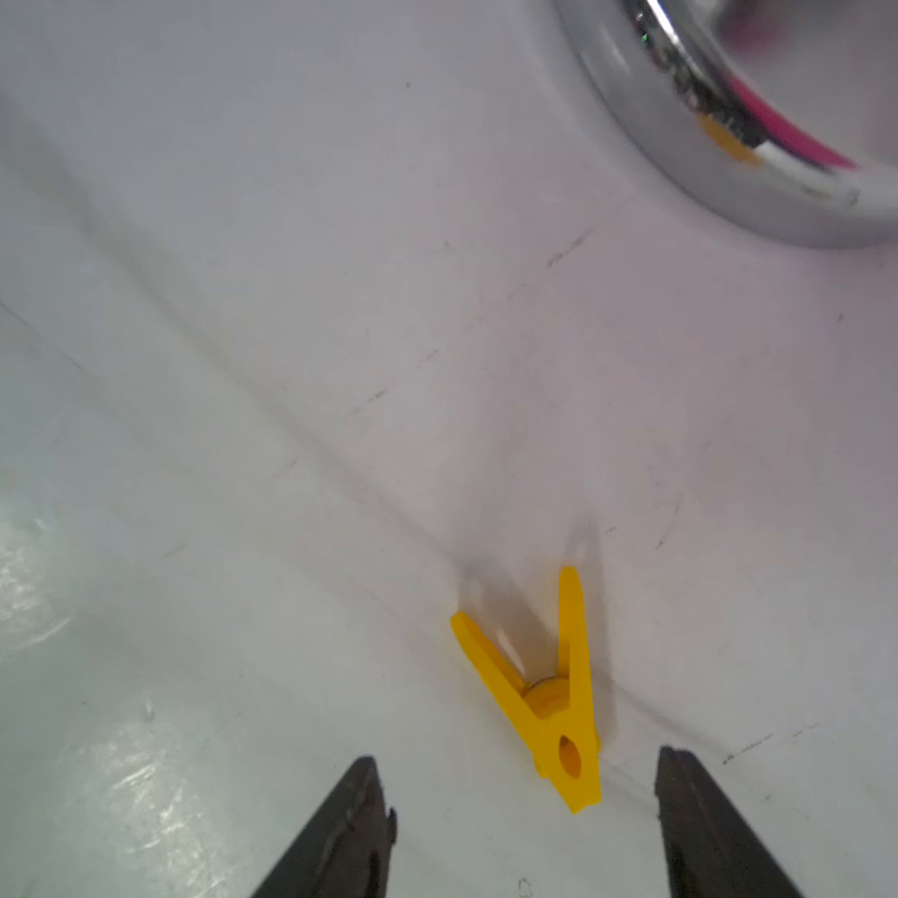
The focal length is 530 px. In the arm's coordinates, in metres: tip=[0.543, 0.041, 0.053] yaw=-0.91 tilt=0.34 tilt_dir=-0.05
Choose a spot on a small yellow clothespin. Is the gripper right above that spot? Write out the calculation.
Small yellow clothespin: at (549, 710)
Where the gripper would land: (470, 666)
Offset right in the picture ≈ 0.018 m
Offset up in the picture ≈ -0.009 m
Picture right, in the arm's axes = (cos(yaw), sin(yaw)) = (cos(-0.91), sin(-0.91)) = (0.614, -0.790)
Picture up, in the arm's axes = (-sin(yaw), cos(yaw)) = (0.790, 0.614)
Move = offset right × picture right + offset up × picture up = 0.018 × (0.614, -0.790) + (-0.009) × (0.790, 0.614) = (0.004, -0.020) m
Target = tip + move = (0.543, 0.041) + (0.004, -0.020) = (0.547, 0.021) m
Length of the move = √(0.004² + (-0.020)²) = 0.02040 m
Lined up (within 0.02 m)? 0.02040 ≥ 0.02, so no
